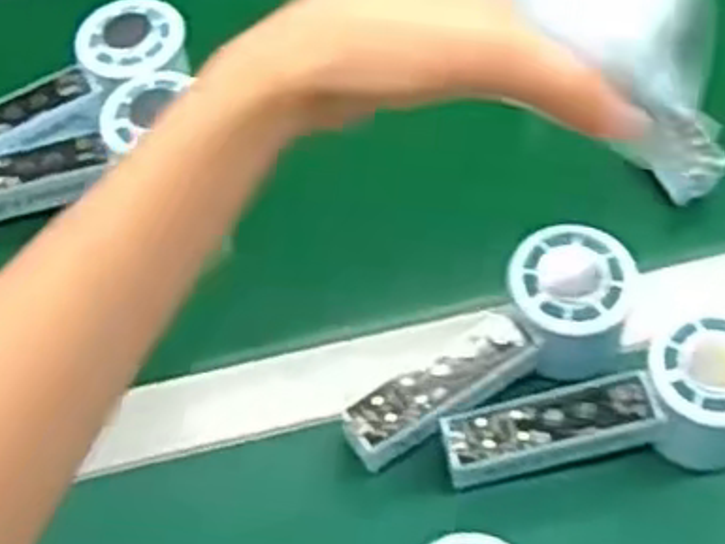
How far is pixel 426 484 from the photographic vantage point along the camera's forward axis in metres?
0.561

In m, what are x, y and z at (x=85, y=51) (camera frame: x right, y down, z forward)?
(-0.151, -0.120, 0.641)

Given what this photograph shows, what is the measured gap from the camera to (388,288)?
1161 millimetres

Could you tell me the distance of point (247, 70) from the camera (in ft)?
1.227

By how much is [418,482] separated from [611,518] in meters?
0.089

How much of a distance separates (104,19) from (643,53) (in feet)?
1.166

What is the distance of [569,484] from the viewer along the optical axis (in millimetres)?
559

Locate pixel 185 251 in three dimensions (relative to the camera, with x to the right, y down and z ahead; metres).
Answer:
(-0.057, -0.007, 0.380)

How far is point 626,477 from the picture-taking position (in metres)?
0.566

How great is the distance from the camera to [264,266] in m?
1.126

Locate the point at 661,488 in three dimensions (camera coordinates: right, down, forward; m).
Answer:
(0.140, 0.101, 0.564)

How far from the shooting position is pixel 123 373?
38.5 centimetres

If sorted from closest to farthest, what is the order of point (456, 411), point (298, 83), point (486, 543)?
point (298, 83), point (486, 543), point (456, 411)

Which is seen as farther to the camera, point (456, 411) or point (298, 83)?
point (456, 411)

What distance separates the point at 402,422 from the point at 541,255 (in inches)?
4.06

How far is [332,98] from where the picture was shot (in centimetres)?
38.0

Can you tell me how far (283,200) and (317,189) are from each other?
34 millimetres

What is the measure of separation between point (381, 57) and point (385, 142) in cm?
75.2

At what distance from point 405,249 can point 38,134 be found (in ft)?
1.847

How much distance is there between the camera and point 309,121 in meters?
0.384

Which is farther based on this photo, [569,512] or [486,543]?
[569,512]

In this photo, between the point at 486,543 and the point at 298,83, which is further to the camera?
the point at 486,543

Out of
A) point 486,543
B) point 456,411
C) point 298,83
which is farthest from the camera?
point 456,411
